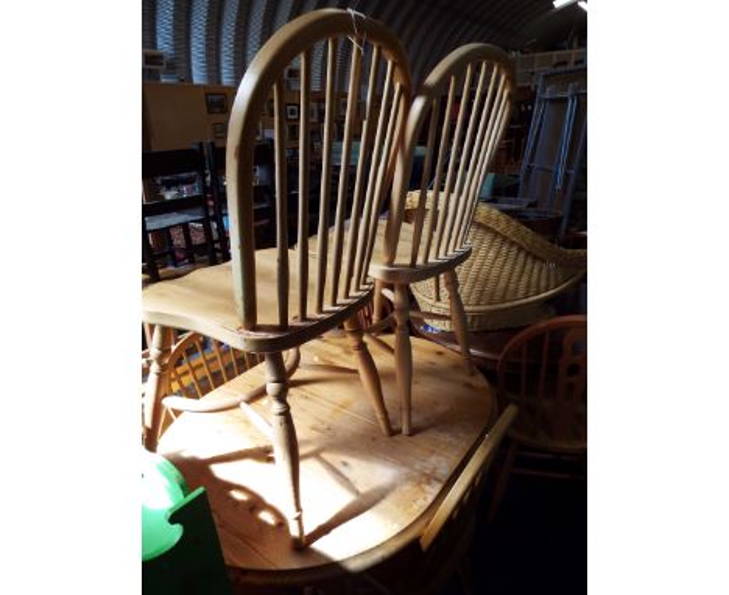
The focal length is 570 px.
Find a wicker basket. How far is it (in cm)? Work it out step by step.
Location: (503, 274)
Endpoints: (413, 293), (586, 256)
Apparent span = √((586 − 413)² + (293 − 256)²) = 177 px
Actual span ≈ 55.7 cm
Distance = focal length × actual span / apparent span = 570 × 55.7 / 177 = 179.4 cm
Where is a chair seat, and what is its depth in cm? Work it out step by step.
Location: (220, 310)
Endpoints: (142, 302), (360, 306)
Apparent span = √((360 − 142)² + (306 − 302)²) = 218 px
Actual span ≈ 38.9 cm
Distance = focal length × actual span / apparent span = 570 × 38.9 / 218 = 101.7 cm
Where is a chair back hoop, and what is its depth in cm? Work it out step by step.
Location: (363, 159)
Endpoints: (285, 330), (341, 13)
Apparent span = √((341 − 285)² + (330 − 13)²) = 322 px
Actual span ≈ 53.5 cm
Distance = focal length × actual span / apparent span = 570 × 53.5 / 322 = 94.7 cm
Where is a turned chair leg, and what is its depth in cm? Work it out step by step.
Location: (285, 443)
Endpoints: (273, 354), (299, 547)
Apparent span = √((299 − 273)² + (547 − 354)²) = 195 px
Actual span ≈ 33.9 cm
Distance = focal length × actual span / apparent span = 570 × 33.9 / 195 = 99.1 cm
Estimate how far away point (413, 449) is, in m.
1.315
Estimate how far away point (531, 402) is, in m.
1.665
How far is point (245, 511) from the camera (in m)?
1.144
